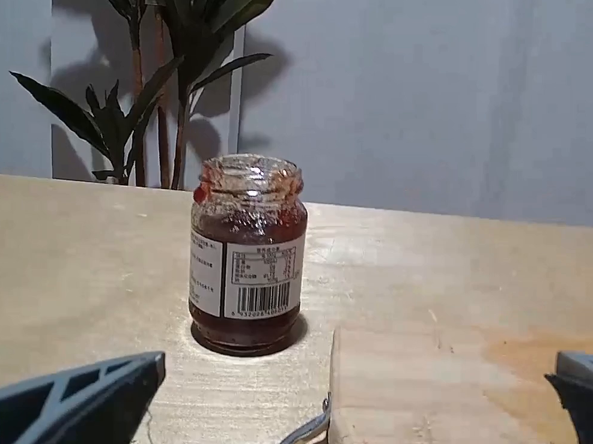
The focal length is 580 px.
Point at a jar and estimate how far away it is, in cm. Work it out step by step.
Location: (247, 210)
Opposite edges: (242, 355), (253, 154)
Size in pixels = √((253 − 242)² + (355 − 154)²) = 201 px
Real size ≈ 10.0 cm
Distance from the camera = focal length × real size / size in pixels = 580 × 10.0 / 201 = 28.9 cm
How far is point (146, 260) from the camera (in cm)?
38.0
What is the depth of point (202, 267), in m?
0.28
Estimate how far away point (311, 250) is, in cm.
42.7
